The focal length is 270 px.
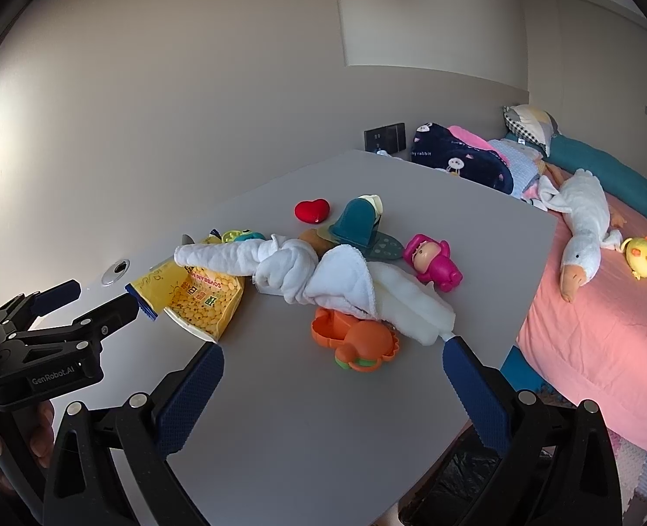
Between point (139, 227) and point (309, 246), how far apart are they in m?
0.354

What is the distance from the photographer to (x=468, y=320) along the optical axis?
210 mm

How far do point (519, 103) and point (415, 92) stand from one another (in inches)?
68.27

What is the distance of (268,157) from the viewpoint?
1.616 feet

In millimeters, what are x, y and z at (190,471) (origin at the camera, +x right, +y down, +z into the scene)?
(-100, 152, 133)

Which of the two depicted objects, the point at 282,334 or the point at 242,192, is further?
the point at 242,192

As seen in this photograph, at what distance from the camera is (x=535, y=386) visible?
0.708 meters

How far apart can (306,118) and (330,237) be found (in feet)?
1.161

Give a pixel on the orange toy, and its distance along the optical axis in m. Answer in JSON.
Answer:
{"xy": [354, 335], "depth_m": 0.187}

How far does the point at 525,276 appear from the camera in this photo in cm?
23.6

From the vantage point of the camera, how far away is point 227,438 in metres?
0.156

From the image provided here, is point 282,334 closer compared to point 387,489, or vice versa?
point 387,489

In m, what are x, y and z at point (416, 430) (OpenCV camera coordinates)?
(0.062, 0.114, 0.148)

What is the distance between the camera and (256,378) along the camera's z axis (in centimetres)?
19.5

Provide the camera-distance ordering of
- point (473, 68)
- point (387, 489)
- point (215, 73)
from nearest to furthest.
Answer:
1. point (387, 489)
2. point (215, 73)
3. point (473, 68)

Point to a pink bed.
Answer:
(615, 304)

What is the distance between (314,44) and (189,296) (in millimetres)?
527

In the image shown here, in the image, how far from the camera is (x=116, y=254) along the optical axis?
367 mm

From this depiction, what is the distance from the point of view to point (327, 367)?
198mm
